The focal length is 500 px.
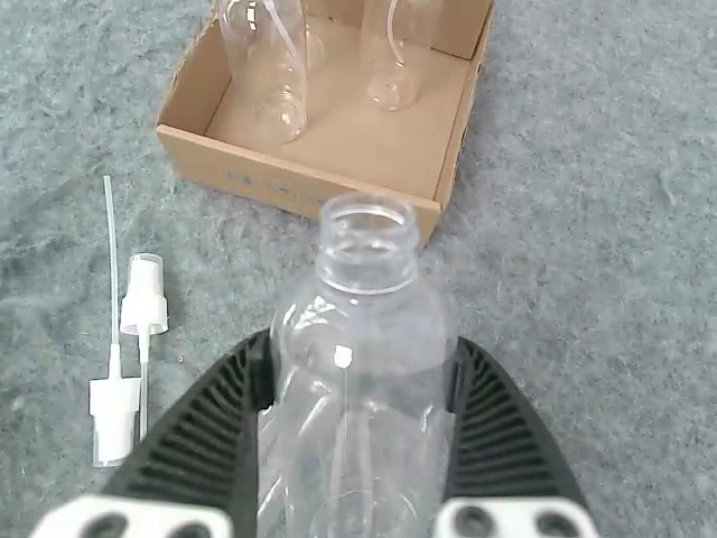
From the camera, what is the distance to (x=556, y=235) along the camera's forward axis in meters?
0.326

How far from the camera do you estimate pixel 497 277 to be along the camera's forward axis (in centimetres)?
31.1

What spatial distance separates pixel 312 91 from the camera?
35.6 cm

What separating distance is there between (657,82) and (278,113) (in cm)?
28.9

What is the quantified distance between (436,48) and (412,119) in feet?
0.156

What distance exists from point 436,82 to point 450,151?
76 mm

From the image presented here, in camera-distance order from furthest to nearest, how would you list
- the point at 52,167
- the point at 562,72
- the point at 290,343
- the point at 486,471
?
the point at 562,72 → the point at 52,167 → the point at 290,343 → the point at 486,471

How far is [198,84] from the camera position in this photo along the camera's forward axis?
0.289 metres

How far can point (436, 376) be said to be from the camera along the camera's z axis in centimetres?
12.7

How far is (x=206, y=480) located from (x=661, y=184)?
36.2cm

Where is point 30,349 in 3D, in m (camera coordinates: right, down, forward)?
(-0.182, 0.043, 0.272)

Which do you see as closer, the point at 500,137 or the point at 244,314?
the point at 244,314

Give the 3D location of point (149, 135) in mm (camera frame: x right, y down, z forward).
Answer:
(-144, -89, 334)

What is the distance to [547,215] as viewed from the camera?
33.2cm

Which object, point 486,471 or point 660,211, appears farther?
point 660,211

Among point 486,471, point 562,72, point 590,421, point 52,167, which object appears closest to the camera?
point 486,471

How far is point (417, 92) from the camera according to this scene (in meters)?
0.363

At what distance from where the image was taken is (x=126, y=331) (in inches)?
10.61

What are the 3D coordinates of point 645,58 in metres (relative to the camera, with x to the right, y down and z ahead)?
(0.218, -0.166, 0.397)

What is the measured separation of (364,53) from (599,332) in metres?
0.243

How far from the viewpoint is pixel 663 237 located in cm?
33.2

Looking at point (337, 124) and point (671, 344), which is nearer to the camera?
point (671, 344)

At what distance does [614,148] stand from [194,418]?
1.154 feet
